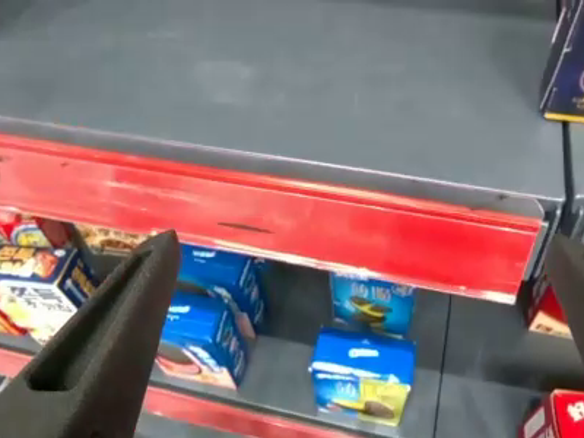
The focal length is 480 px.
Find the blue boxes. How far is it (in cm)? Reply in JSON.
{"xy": [364, 373], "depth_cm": 47.7}
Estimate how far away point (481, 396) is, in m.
0.587
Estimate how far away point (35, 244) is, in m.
0.631
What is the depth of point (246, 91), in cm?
24.9
